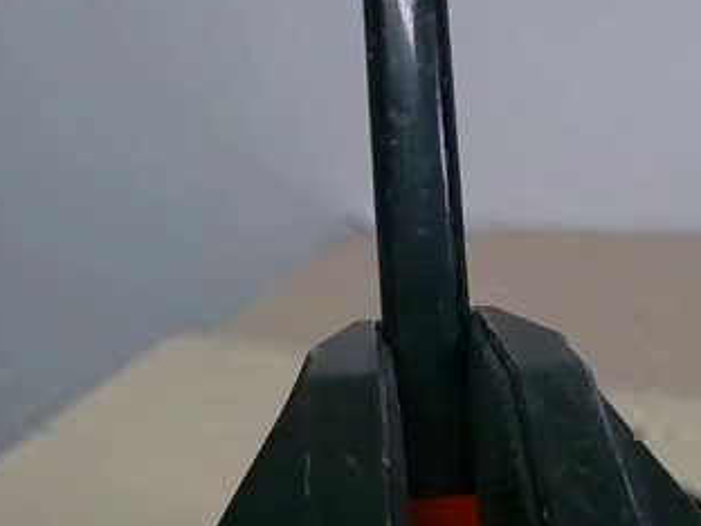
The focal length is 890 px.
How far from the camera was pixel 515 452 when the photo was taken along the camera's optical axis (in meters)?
0.07

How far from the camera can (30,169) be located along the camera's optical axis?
773 mm

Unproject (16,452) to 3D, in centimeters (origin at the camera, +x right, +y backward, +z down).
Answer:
(-15.5, -41.0, 8.8)

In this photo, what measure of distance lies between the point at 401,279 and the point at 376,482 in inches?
1.24

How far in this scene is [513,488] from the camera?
68mm

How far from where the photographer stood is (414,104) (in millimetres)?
96

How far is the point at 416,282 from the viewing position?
94mm

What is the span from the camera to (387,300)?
0.10 metres

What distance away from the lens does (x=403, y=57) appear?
97mm

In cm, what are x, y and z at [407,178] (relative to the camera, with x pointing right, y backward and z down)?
(0.6, -9.6, -0.9)

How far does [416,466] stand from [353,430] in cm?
1.9

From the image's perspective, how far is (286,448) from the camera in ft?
0.24

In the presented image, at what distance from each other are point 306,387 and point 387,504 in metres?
0.02

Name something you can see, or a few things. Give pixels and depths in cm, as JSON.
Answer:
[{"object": "black marker", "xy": [412, 169], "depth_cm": 9.6}]
